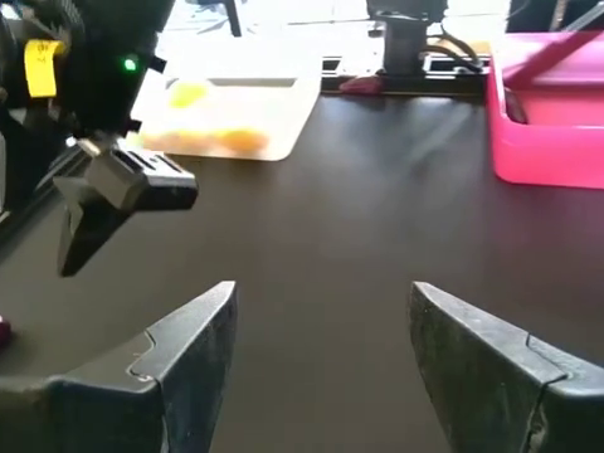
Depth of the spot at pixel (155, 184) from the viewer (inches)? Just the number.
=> 8.3
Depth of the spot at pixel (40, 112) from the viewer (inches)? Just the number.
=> 8.7
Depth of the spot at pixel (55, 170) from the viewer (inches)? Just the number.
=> 18.5
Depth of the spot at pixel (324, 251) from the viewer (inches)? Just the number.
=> 13.9
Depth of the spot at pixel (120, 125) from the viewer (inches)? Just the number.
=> 9.3
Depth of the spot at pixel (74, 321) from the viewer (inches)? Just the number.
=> 12.8
